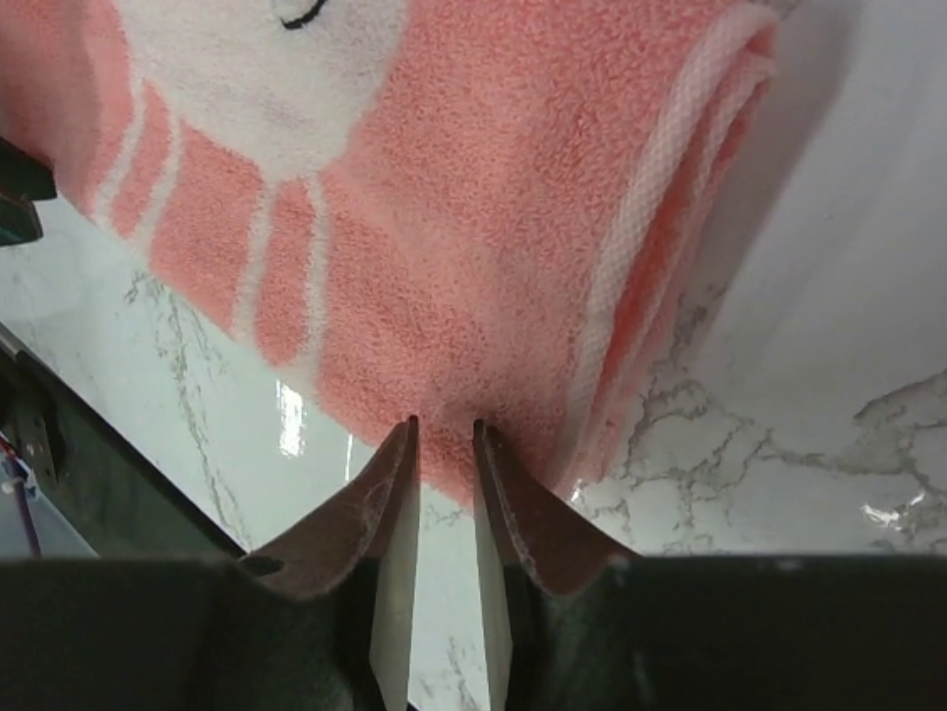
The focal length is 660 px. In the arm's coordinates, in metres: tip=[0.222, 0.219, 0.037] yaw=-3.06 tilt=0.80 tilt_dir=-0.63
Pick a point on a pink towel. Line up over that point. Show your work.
Pink towel: at (425, 167)
Where the gripper would land: (452, 434)
Error right in the image ~ -0.004 m
Error up in the image ~ 0.060 m
Image right, in the arm's axes = (cos(yaw), sin(yaw)) = (cos(-3.06), sin(-3.06)) = (-0.997, -0.082)
Image up, in the arm's axes = (-sin(yaw), cos(yaw)) = (0.082, -0.997)
Move = error right * image right + error up * image up = -0.004 * (-0.997, -0.082) + 0.060 * (0.082, -0.997) = (0.009, -0.059) m
Goal = tip + move = (0.222, 0.219) + (0.009, -0.059) = (0.231, 0.160) m
Distance to move = sqrt(0.009**2 + (-0.059)**2) = 0.060 m
Lined up before moving (within 0.02 m)? 0.060 >= 0.02, so no
